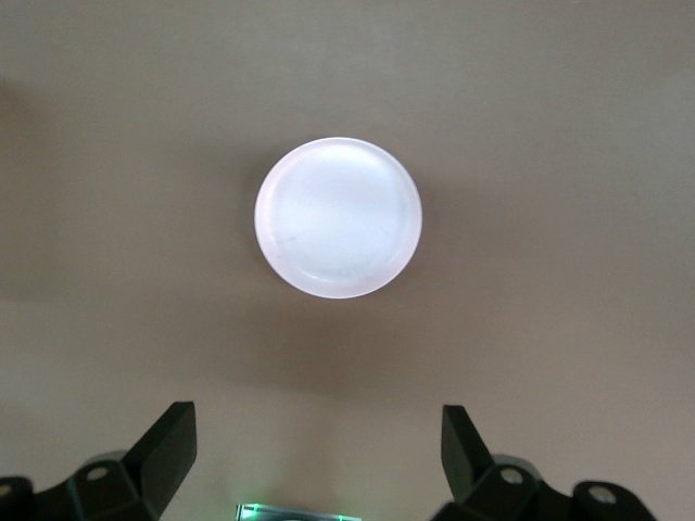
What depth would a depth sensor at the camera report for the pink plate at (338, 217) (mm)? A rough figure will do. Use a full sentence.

The picture puts the pink plate at (338, 217) at a depth of 485 mm.

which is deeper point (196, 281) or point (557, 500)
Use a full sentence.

Comparing how far point (196, 281) and point (557, 500) are from the camera, the farther is point (196, 281).

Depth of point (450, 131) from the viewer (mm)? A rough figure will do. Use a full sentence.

Point (450, 131) has a depth from the camera of 455 mm.

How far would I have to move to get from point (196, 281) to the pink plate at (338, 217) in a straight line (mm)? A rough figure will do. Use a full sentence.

The actual distance between point (196, 281) and the pink plate at (338, 217) is close to 191 mm.

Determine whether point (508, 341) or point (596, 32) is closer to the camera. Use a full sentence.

Of point (508, 341) and point (596, 32), the one in front from the camera's view is point (596, 32).

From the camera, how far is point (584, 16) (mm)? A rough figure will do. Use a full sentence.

The distance between the lens and point (584, 16) is 417 mm.

